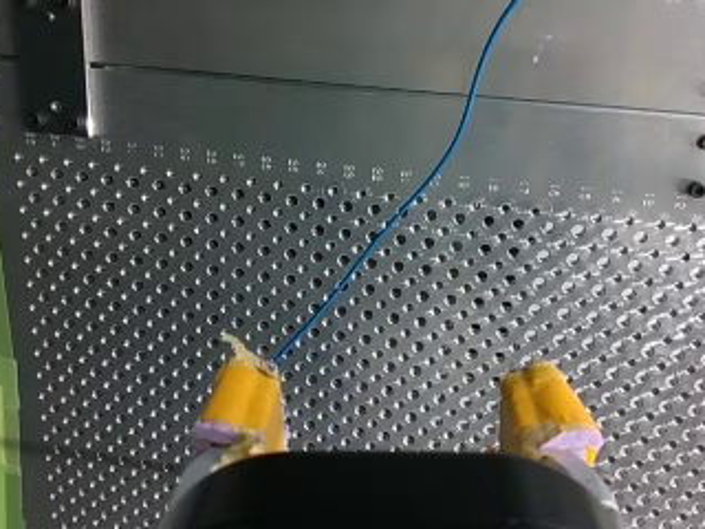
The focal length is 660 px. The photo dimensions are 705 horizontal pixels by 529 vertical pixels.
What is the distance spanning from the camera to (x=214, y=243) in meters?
0.50

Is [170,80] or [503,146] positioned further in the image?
[170,80]

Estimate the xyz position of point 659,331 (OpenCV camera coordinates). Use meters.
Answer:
(0.212, 0.046, 0.449)

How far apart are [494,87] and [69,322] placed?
37.6 centimetres

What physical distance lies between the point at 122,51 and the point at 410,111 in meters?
0.20

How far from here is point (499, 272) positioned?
1.510 ft

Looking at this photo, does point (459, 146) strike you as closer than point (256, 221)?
Yes

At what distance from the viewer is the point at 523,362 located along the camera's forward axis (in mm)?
473

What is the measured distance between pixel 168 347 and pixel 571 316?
30.9cm

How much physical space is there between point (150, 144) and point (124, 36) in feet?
0.24

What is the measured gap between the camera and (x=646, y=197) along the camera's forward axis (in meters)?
0.43

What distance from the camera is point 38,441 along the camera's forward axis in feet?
1.92

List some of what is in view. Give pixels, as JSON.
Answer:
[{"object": "blue cable", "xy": [399, 217]}]

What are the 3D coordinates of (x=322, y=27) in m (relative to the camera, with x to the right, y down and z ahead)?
(-0.019, -0.154, 0.437)

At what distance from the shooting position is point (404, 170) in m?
0.45

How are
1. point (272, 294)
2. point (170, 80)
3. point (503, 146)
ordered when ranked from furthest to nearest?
point (272, 294) → point (170, 80) → point (503, 146)

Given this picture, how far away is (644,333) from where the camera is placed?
45.2cm

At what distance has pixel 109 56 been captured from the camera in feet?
1.55
